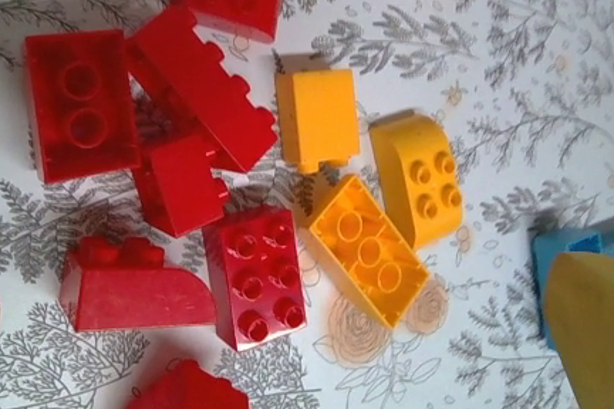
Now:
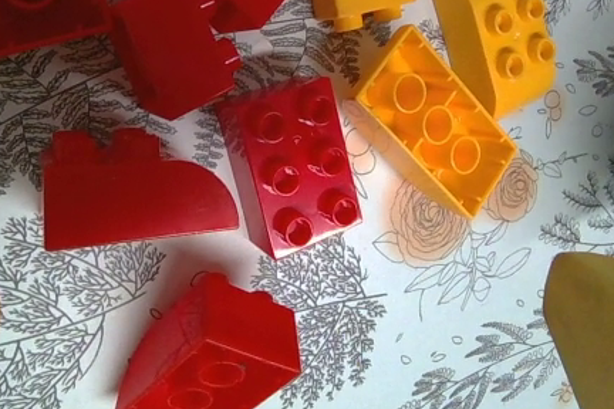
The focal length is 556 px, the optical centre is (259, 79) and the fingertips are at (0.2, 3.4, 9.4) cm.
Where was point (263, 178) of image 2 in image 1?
[235, 285]
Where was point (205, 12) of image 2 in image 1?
[208, 159]
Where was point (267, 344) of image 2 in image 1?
out of view
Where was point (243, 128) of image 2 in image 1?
[223, 245]
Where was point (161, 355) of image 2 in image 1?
out of view
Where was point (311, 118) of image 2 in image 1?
[275, 241]
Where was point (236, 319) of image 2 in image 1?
[205, 398]
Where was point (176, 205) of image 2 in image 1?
[172, 302]
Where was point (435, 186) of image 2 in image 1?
[364, 301]
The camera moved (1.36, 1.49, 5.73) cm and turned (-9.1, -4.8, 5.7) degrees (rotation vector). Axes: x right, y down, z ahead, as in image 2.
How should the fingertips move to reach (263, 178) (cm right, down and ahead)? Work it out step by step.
In image 1: (235, 285)
Lens distortion: small
Without the rotation = (235, 285) rotated by (9.1, 4.8, -5.7) degrees = (297, 189)
Parallax in x = 297 - 263 = 34 px
Pixels from centre = 297 - 259 = 38 px
Depth = (focal length * move right - pixels from centre * move ahead) / parallax = (556 * 1.36 - 38 * 5.73) / 34 = (756.16 - 217.74) / 34 = 538.42 / 34 = 15.8 cm
Right of the camera = (x - centre x) * depth / focal length = (263 - 259) * 15.8 / 556 = 0.1 cm
Down from the camera = (y - centre y) * depth / focal length = (178 - 79) * 15.8 / 556 = 2.8 cm
From the fingertips = (right, down, depth) - fingertips = (0.1, 2.8, 15.8) - (0.2, 3.4, 9.4) = (-0.1, -0.6, 6.4) cm
Between the fingers? no
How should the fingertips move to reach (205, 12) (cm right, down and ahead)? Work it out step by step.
In image 1: (208, 159)
Lens distortion: small
Without the rotation = (208, 159) rotated by (9.1, 4.8, -5.7) degrees = (259, 72)
Parallax in y = 72 - 12 = 60 px
Pixels from centre = 72 - 79 = -7 px
Depth = (focal length * move down - pixels from centre * move ahead) / parallax = (556 * 1.49 - (-7) * 5.73) / 60 = (828.44 - (-40.11)) / 60 = 868.55 / 60 = 14.5 cm
Right of the camera = (x - centre x) * depth / focal length = (205 - 259) * 14.5 / 556 = -1.4 cm
Down from the camera = (y - centre y) * depth / focal length = (12 - 79) * 14.5 / 556 = -1.7 cm
From the fingertips = (right, down, depth) - fingertips = (-1.4, -1.7, 14.5) - (0.2, 3.4, 9.4) = (-1.6, -5.1, 5.1) cm
Between the fingers? no
